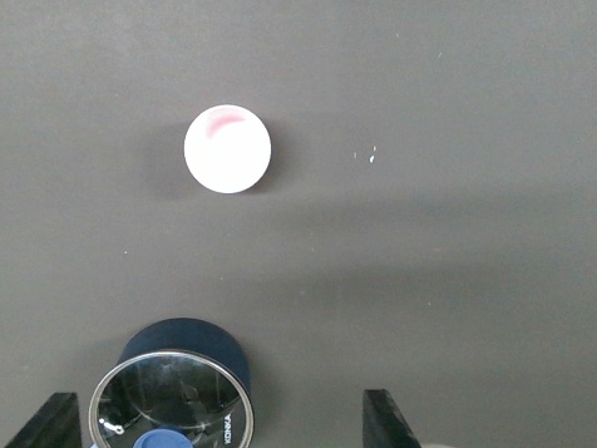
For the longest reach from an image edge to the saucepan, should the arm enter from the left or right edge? Right.
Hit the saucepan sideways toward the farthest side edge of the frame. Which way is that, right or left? Right.
